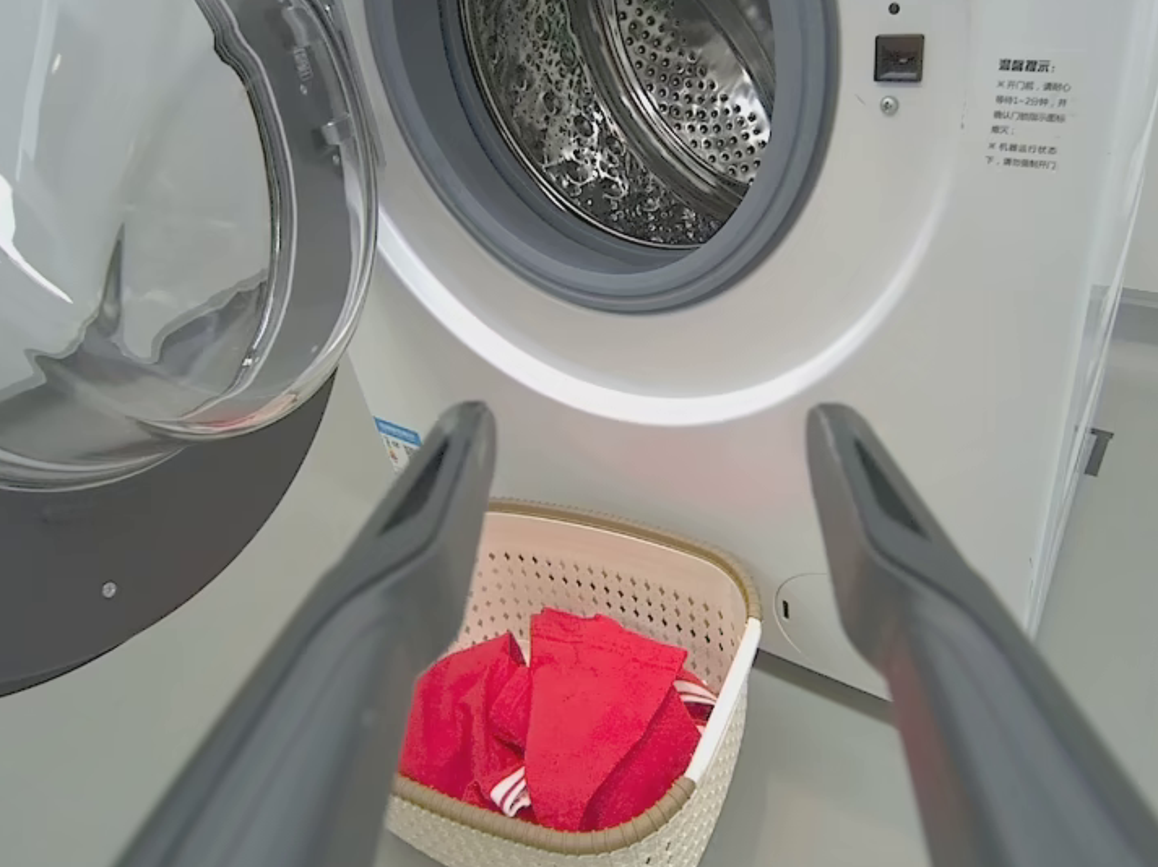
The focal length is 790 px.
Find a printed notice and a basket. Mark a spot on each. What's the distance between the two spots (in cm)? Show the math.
Printed notice: pixel (1033, 101), depth ≈ 31.2 cm
Basket: pixel (564, 560), depth ≈ 59.2 cm
Difference across the image ≈ 30.9 cm
Depth difference = 59.2 - 31.2 = 28.0 cm
Distance = √(difference across the image² + depth difference²) = √(30.9² + 28.0²) = 41.7 cm
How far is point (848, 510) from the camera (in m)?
0.086
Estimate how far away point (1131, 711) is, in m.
0.545
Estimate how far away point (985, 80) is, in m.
0.318
